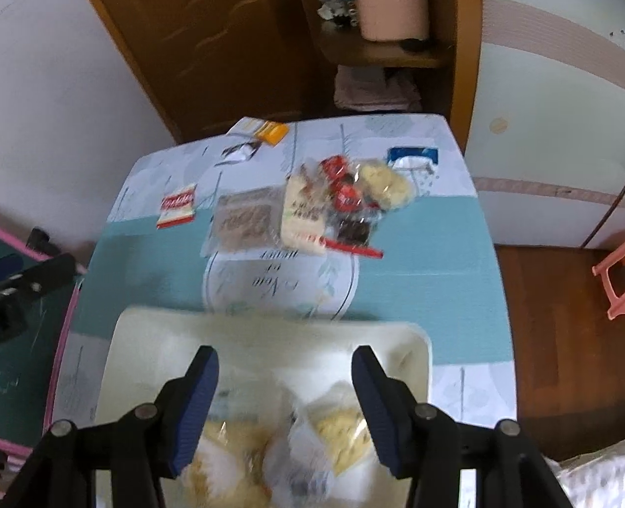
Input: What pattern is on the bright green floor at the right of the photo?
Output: The floor at the right isn't green; it is brown and looks like wood.
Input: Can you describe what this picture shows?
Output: A two-fingered black gripper is held above a cloth-covered table that has a pale bin with some packaged items in it and an assortment of small snack packets lying beyond it.
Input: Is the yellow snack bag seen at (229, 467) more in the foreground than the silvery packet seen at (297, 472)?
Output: no
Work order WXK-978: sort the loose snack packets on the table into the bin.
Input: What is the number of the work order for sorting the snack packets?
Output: Work order WXK-978
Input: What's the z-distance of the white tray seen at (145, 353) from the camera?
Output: That's 12.2 in.
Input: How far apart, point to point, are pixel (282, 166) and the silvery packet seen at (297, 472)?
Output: Roughly 16.8 in in a straight line.
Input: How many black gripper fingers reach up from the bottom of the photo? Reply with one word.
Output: Two
